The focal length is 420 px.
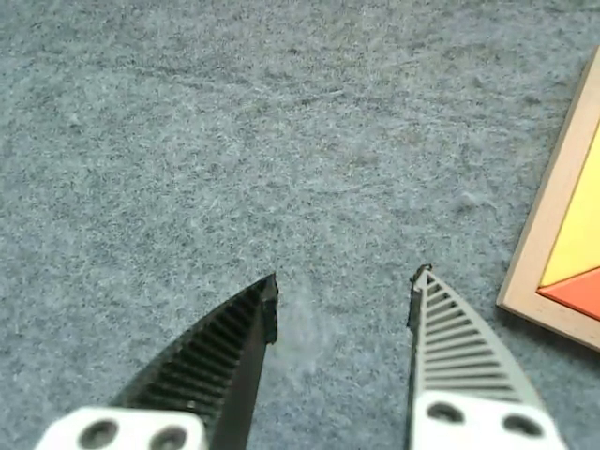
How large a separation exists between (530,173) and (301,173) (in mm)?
95

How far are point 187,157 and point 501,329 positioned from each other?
15.0 cm

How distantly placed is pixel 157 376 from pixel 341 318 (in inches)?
3.77

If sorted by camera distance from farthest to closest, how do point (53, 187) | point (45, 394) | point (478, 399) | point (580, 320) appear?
point (53, 187), point (45, 394), point (580, 320), point (478, 399)

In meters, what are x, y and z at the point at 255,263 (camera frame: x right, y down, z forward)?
(-0.019, 0.016, 0.178)

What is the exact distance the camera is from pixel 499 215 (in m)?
0.174

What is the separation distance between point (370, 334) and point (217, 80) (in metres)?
0.134

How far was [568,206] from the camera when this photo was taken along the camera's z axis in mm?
163

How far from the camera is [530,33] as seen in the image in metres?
0.191

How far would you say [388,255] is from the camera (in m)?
0.174

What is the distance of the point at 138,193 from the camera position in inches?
7.51

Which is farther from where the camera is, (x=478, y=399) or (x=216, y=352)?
(x=216, y=352)

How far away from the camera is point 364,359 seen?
0.166 meters

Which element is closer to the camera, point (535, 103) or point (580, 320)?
point (580, 320)

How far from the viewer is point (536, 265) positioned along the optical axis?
0.160 meters

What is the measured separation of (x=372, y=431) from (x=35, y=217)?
172 mm

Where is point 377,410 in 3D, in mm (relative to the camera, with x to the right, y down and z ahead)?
(30, 71, 162)

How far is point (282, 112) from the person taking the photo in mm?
193

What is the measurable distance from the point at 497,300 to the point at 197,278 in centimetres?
12.1

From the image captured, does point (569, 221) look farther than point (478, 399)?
Yes

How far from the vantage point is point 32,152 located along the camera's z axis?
201 mm

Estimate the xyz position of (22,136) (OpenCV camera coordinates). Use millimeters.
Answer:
(-132, -42, 203)

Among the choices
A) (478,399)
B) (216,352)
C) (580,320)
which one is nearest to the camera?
(478,399)
